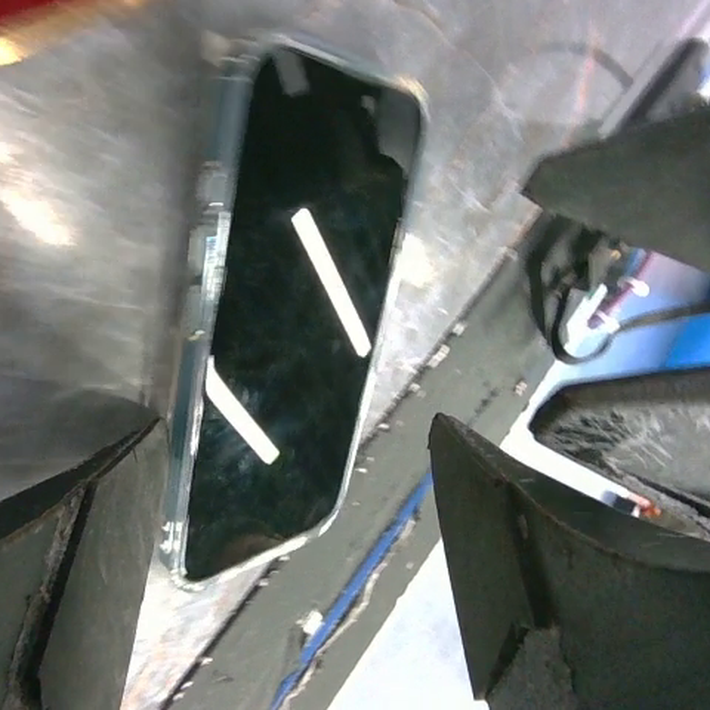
1. Before I go further, how long is the phone (cm)? Tell me briefly.
I'd say 14.9 cm.
